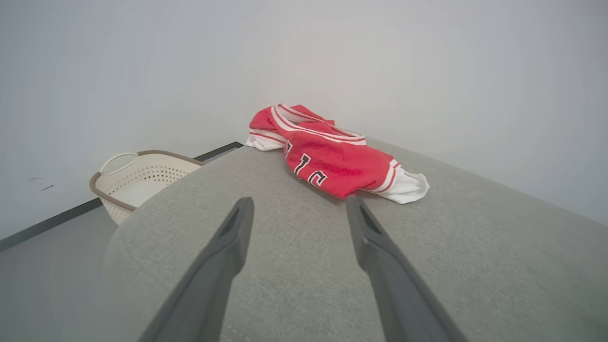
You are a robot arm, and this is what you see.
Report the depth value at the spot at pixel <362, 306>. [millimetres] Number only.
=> 220
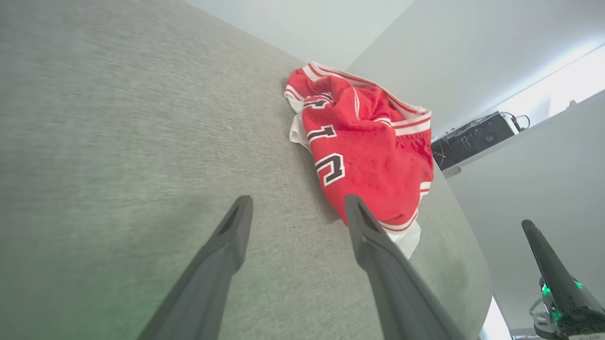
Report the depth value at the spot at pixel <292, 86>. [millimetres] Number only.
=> 263
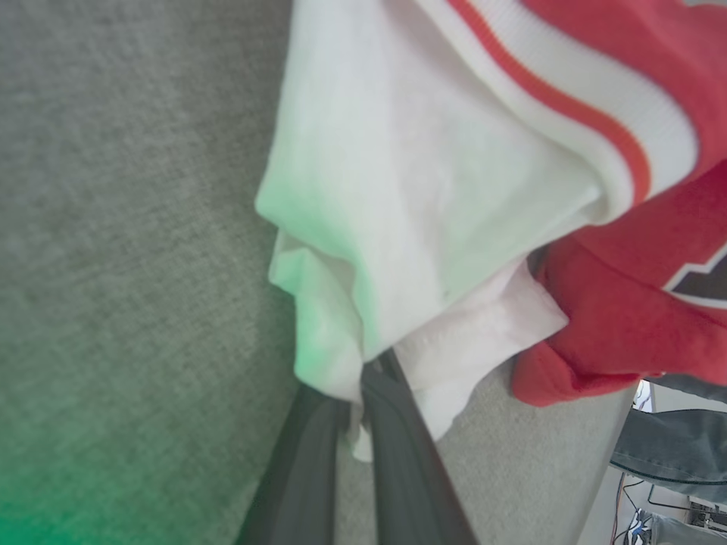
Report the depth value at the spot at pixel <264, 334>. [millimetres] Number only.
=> 74
